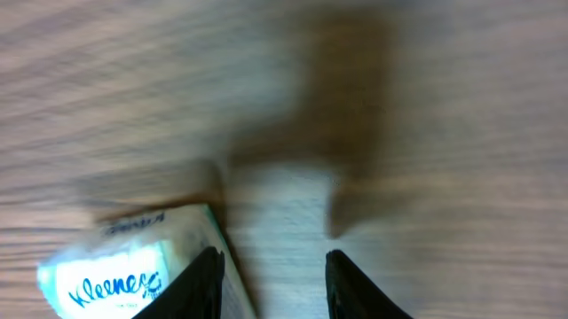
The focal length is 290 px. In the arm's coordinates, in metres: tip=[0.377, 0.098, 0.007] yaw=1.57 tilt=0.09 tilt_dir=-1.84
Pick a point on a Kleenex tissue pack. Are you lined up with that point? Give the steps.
Kleenex tissue pack: pixel (103, 277)
Where the gripper would land: (284, 234)
Error right in the image ≈ -0.058 m
Error up in the image ≈ -0.004 m
Image right, in the arm's axes = (cos(yaw), sin(yaw)) = (cos(1.57), sin(1.57)) = (0.001, 1.000)
Image up, in the arm's axes = (-sin(yaw), cos(yaw)) = (-1.000, 0.001)
Move = error right * image right + error up * image up = -0.058 * (0.001, 1.000) + (-0.004) * (-1.000, 0.001) = (0.004, -0.058) m
Goal = tip + move = (0.377, 0.098) + (0.004, -0.058) = (0.381, 0.040) m
Length of the move = sqrt(0.004^2 + (-0.058)^2) = 0.058 m
Lined up (within 0.02 m)? 0.058 >= 0.02, so no
